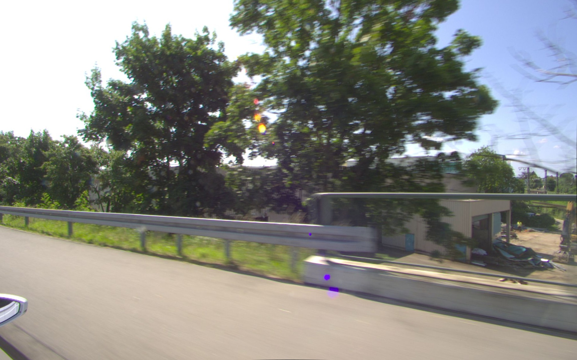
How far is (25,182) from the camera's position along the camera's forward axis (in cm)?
2036

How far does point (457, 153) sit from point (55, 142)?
22.7 meters

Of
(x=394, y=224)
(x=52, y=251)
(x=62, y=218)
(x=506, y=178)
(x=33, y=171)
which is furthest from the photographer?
(x=506, y=178)

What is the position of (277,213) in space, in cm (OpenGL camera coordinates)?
(-38, -92, -991)

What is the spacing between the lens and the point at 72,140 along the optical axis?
19227 millimetres

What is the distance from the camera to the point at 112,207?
23711 millimetres

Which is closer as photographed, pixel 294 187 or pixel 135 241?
pixel 135 241

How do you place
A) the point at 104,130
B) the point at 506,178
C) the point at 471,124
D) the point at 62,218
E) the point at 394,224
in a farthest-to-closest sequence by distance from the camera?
the point at 506,178, the point at 104,130, the point at 394,224, the point at 62,218, the point at 471,124

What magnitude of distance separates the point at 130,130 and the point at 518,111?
12.7 m

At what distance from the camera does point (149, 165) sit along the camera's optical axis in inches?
568

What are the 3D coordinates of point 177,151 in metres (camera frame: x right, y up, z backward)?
(-5.17, 1.54, -13.70)

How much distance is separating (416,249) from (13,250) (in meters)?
34.2

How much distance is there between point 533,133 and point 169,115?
12.7 m

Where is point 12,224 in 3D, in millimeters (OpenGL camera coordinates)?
(-10943, -1476, -11689)

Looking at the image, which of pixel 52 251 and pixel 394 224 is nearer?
pixel 52 251

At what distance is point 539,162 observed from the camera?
6.59 metres

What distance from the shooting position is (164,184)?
14716 mm

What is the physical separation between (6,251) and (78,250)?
1.83 m

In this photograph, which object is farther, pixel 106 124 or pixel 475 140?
pixel 106 124

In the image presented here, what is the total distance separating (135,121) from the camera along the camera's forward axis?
12068 mm

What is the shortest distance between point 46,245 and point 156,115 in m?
8.19

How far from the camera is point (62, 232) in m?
8.96

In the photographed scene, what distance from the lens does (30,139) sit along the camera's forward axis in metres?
20.9
